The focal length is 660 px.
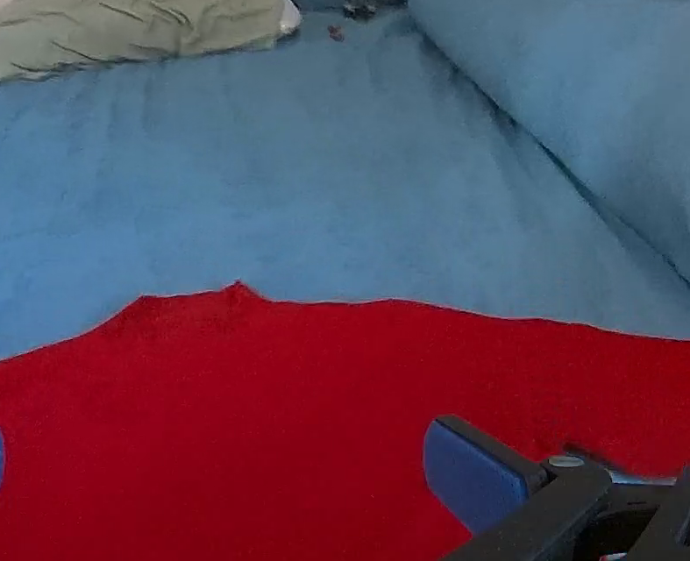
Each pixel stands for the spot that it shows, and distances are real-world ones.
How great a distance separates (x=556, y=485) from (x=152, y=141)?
2.644 feet

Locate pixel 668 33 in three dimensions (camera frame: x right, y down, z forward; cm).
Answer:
(34.6, -24.5, 57.7)

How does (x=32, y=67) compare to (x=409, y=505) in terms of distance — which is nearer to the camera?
(x=409, y=505)

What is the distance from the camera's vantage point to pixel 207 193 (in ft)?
2.305

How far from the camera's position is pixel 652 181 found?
543 mm

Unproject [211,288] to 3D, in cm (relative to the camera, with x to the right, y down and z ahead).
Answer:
(-11.6, 0.7, 55.9)

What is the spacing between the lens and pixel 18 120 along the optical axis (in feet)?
2.953

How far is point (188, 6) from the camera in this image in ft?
3.612

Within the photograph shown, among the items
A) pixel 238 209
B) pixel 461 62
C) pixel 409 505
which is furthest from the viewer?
pixel 461 62

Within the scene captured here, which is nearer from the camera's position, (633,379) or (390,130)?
(633,379)

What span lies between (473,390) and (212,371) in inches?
7.22

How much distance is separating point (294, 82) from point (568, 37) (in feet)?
1.485

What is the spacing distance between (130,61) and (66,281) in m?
0.674

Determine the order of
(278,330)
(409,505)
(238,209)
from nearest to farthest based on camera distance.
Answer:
(409,505) < (278,330) < (238,209)

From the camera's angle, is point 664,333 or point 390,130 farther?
point 390,130

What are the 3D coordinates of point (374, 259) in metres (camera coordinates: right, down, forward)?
(0.028, -0.019, 0.595)

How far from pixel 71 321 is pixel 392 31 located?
2.916 ft

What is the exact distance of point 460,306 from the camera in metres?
0.532

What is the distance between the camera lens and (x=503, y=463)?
0.359 feet

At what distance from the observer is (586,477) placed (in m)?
0.096

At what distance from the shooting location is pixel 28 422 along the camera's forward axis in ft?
1.313

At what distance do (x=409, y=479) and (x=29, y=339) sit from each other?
0.334m

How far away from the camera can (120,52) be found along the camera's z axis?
3.539ft
